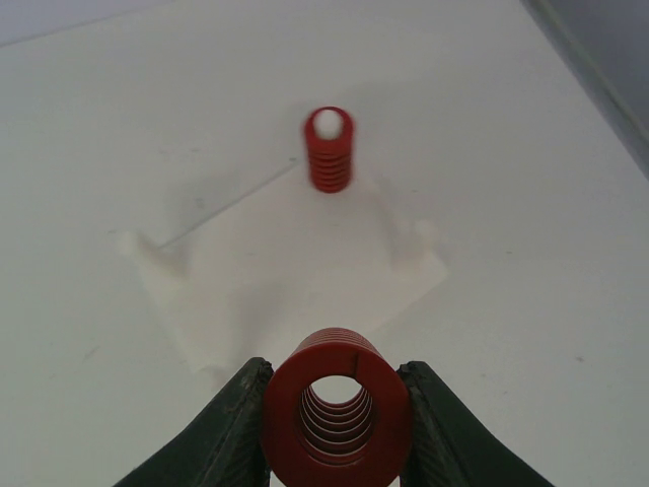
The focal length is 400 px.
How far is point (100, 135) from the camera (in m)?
0.310
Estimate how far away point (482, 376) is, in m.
0.240
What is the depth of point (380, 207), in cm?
26.6
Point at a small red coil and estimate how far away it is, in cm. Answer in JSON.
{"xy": [320, 443], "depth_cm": 7.9}
